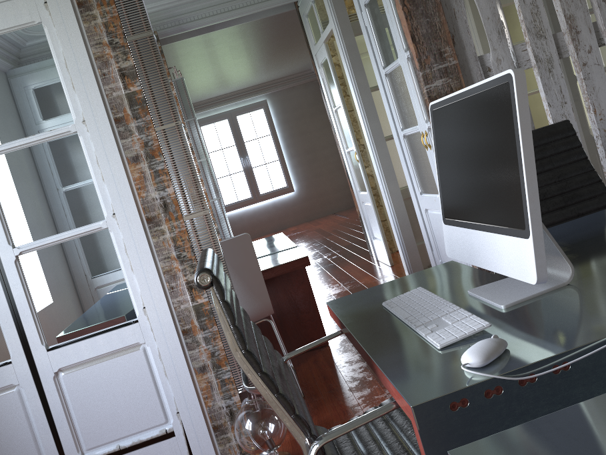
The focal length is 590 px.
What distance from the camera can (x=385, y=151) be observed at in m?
4.86

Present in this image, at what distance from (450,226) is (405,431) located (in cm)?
53

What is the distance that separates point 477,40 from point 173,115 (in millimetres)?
3460

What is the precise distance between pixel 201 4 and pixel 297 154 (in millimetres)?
6667

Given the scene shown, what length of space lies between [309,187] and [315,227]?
180cm

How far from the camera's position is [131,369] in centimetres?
260

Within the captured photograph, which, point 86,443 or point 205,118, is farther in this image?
point 205,118

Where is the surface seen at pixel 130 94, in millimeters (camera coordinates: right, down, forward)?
(-737, -568, 2488)

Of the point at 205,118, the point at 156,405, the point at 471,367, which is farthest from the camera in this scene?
the point at 205,118

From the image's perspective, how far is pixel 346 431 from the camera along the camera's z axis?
1.12 m

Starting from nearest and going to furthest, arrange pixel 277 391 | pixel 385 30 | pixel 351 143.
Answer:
pixel 277 391 → pixel 385 30 → pixel 351 143

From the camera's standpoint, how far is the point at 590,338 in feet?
3.34

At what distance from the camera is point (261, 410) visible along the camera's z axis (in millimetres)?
2404

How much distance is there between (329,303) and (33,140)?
1.52 metres

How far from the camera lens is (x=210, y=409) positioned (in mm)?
2622

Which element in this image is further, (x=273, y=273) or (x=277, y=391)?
(x=273, y=273)

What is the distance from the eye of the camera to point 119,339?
2.58 metres

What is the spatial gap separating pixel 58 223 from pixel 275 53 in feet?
24.1

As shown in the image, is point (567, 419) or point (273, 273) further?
point (273, 273)

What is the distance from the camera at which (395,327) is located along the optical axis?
4.58 ft

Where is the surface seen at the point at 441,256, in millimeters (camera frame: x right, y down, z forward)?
(943, 196, 4059)

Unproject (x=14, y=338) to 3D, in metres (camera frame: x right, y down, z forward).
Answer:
(-1.23, 0.47, 2.52)

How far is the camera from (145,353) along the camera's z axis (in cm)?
261
